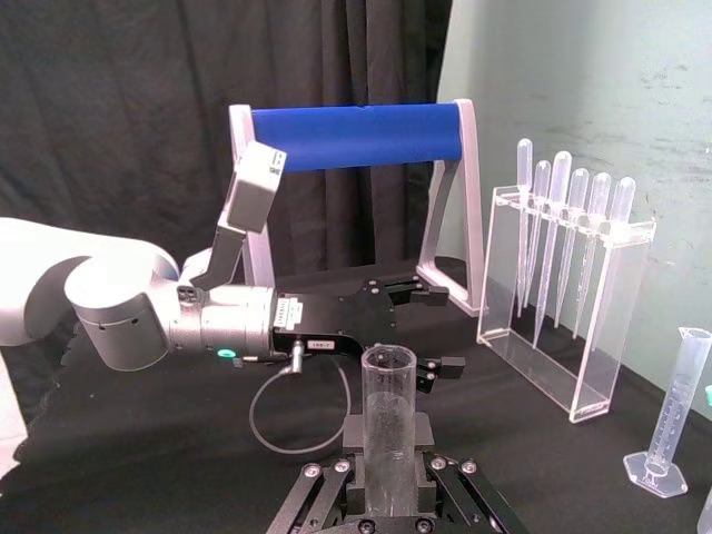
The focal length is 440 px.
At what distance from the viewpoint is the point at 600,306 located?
1.191 feet

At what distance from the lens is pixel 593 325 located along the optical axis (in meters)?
0.367

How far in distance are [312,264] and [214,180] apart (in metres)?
0.320

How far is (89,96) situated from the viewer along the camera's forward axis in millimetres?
934

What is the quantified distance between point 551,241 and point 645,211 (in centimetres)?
41.1

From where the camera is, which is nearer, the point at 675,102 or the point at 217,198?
the point at 675,102

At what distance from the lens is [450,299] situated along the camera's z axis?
0.633m

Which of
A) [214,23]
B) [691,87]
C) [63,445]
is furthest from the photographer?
[214,23]

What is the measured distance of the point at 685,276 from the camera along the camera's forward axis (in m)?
0.669

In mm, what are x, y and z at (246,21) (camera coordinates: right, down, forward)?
(-252, -560, 963)

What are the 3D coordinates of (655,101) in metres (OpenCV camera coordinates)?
(0.461, -0.269, 0.677)

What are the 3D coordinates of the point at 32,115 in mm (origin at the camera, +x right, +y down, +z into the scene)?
(-685, -333, 909)

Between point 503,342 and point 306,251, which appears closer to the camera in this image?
point 503,342

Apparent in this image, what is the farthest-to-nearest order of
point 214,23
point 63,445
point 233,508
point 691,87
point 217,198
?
point 217,198
point 214,23
point 691,87
point 63,445
point 233,508

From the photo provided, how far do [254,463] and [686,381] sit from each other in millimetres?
337

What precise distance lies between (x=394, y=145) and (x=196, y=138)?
69.7 cm

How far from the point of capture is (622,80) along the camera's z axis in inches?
28.60

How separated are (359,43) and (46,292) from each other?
2.429 feet

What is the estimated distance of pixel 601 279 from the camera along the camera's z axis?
1.164 ft

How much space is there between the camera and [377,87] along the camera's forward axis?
2.559 ft

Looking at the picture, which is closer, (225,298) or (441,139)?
(225,298)

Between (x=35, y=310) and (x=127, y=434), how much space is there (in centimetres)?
14.5

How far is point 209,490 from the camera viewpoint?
34.4 centimetres
